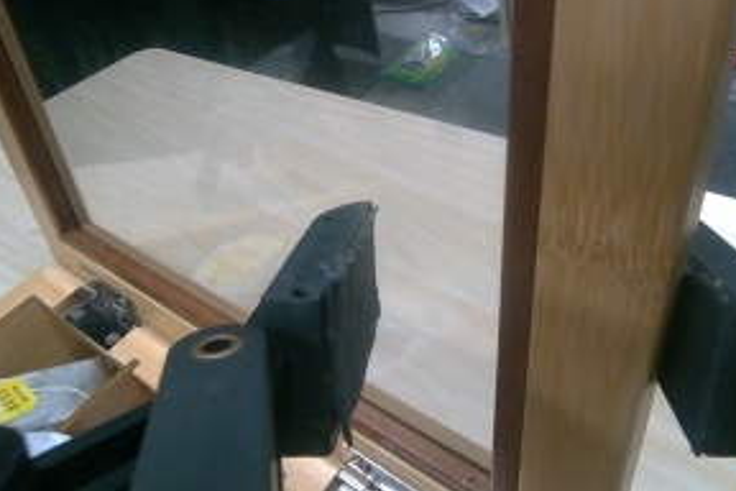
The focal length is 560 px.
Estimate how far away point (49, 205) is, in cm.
19.9
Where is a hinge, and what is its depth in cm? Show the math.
Position in the image: (100, 313)
Endpoints: (88, 337), (120, 293)
Size in the image = sqrt((120 - 88)^2 + (337 - 293)^2) = 54 px
Real size: about 1.9 cm
Depth = focal length * real size / size in the image = 560 * 1.9 / 54 = 19.7 cm
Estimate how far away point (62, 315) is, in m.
0.203
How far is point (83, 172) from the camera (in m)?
0.191
